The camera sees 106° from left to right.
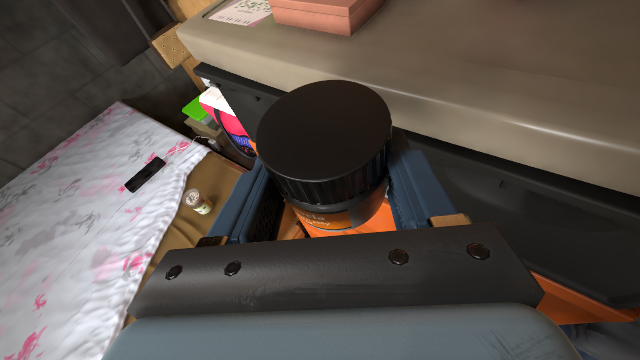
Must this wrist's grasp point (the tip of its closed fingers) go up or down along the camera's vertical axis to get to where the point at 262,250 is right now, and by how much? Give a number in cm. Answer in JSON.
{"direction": "down", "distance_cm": 3.4}

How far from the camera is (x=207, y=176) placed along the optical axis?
919 millimetres

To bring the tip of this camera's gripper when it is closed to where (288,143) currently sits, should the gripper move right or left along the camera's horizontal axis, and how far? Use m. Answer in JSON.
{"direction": "left", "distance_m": 0.022}

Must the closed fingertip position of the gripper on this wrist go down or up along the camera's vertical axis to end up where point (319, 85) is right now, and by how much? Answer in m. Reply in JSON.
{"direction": "up", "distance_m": 0.034}

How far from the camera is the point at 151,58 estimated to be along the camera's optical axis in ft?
4.629

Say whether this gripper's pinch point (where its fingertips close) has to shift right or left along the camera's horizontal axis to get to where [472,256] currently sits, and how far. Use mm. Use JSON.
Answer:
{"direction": "right", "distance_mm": 27}

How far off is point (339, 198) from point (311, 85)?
62 millimetres

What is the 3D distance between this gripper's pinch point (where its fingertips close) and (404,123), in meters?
0.104

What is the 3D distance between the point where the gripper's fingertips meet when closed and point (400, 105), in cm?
9.4

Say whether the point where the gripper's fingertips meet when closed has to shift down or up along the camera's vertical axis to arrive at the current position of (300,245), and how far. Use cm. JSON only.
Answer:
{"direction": "down", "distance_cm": 3.3}

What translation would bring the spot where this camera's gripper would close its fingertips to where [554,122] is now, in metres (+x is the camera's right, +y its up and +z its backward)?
(0.141, 0.022, -0.002)

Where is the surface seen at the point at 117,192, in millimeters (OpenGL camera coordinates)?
(-793, -49, -958)

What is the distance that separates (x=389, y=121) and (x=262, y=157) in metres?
0.057

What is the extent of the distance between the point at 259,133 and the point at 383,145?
2.27 inches

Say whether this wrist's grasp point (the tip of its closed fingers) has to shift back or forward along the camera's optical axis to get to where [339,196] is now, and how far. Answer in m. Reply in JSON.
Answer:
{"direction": "back", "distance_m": 0.045}

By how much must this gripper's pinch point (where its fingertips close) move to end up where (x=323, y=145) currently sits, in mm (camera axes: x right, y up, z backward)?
(-6, 0, 48)

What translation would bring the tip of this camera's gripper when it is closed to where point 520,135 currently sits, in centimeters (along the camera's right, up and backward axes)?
(13.0, 1.6, -1.6)

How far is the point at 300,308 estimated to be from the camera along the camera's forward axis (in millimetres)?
55

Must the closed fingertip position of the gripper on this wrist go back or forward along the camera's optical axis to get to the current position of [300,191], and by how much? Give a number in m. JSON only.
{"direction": "back", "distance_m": 0.046}

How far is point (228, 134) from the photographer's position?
953 mm
